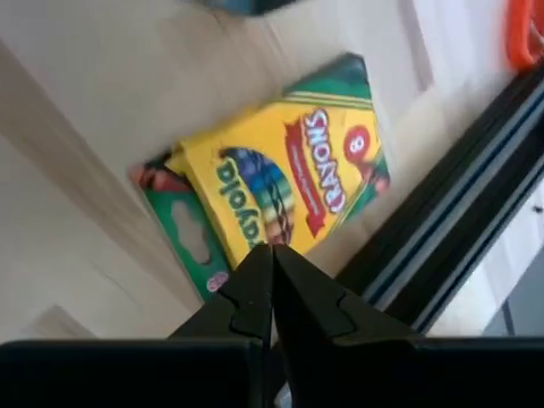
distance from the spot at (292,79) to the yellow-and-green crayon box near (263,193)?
5.3 cm

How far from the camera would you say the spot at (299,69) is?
16.7 cm

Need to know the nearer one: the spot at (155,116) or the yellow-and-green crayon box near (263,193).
the spot at (155,116)

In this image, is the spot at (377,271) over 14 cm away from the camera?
yes

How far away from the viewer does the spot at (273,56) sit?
15.8 cm

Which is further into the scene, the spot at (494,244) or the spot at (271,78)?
the spot at (494,244)

